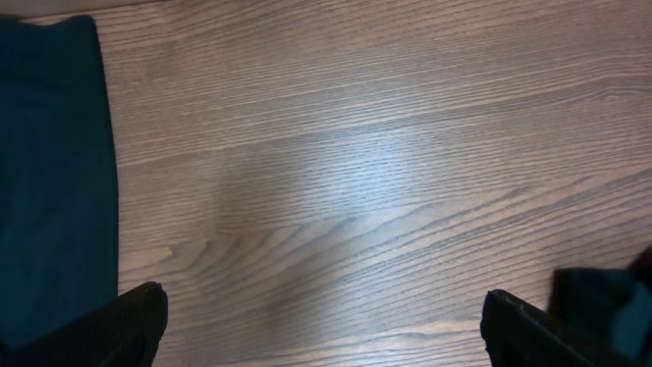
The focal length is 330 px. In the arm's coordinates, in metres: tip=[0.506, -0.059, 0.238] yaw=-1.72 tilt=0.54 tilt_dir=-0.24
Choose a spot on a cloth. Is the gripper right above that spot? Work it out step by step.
Cloth: pixel (57, 156)
Where the gripper would land: (314, 237)
Gap right in the image ≈ -0.252 m
Gap up in the image ≈ 0.078 m
Image right, in the arm's axes = (cos(yaw), sin(yaw)) = (cos(-1.72), sin(-1.72)) = (-0.149, -0.989)
Image up, in the arm's axes = (-sin(yaw), cos(yaw)) = (0.989, -0.149)
Move = gap right × image right + gap up × image up = -0.252 × (-0.149, -0.989) + 0.078 × (0.989, -0.149) = (0.115, 0.238) m
New position = tip + move = (0.506, -0.059) + (0.115, 0.238) = (0.621, 0.179) m
Distance to move = √(0.115² + 0.238²) = 0.264 m
Lined up (within 0.02 m)? 0.264 ≥ 0.02, so no
